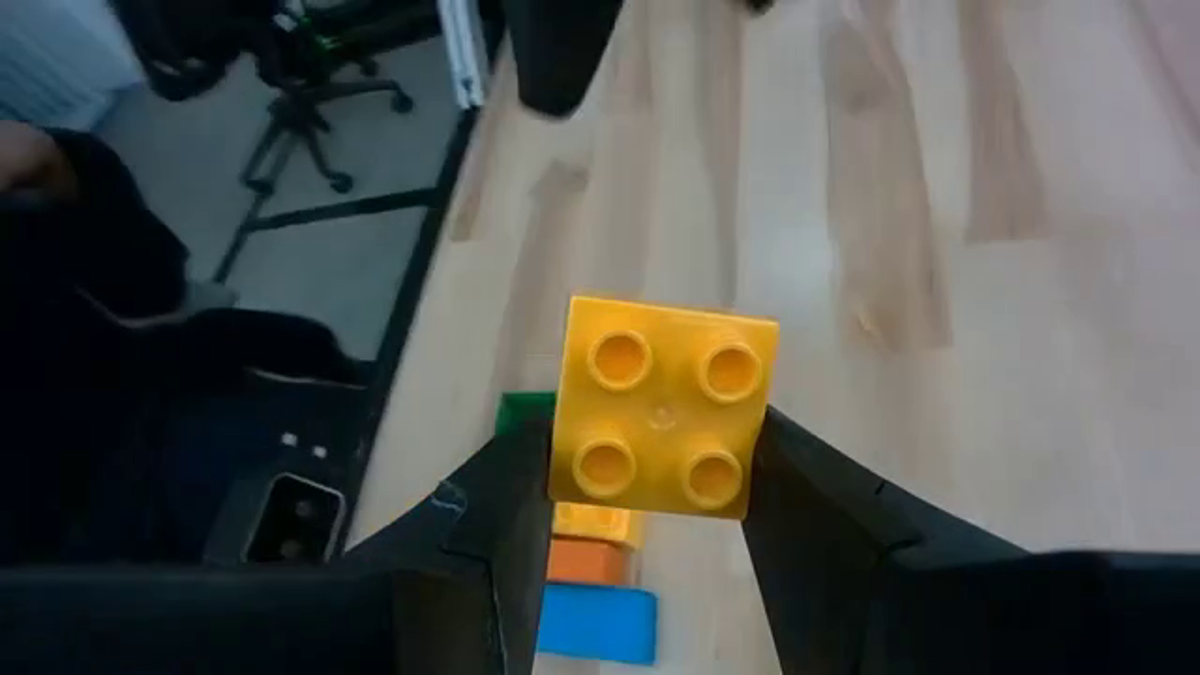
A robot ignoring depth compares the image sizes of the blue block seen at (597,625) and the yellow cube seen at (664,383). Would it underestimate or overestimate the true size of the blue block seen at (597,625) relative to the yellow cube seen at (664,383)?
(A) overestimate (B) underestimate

(B)

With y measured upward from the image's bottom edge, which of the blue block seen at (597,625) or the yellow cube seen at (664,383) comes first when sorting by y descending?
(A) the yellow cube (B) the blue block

(A)

